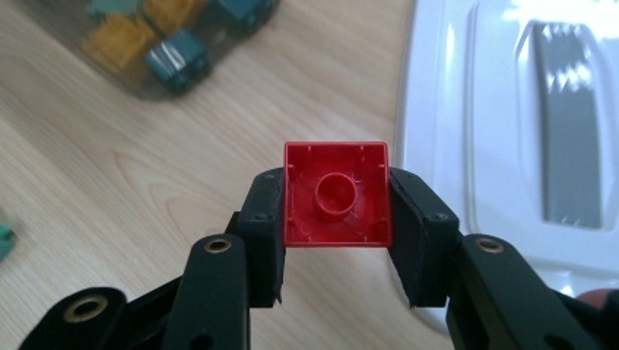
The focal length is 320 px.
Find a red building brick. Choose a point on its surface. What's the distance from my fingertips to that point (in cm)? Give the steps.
Where the fingertips would meet: pixel (333, 193), depth ≈ 11.2 cm
Red building brick: pixel (336, 197), depth ≈ 9.8 cm
Ahead = object depth - fingertip depth = 9.8 - 11.2 = -1.4 cm
Right of the fingertips ≈ 0.0 cm
Down from the fingertips ≈ 0.1 cm
Total distance = √(ahead² + right² + down²) = √((-1.4)² + 0.0² + 0.1²) = 1.4 cm
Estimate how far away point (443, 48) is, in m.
0.193
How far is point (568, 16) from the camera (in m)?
0.196
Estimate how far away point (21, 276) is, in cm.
16.7
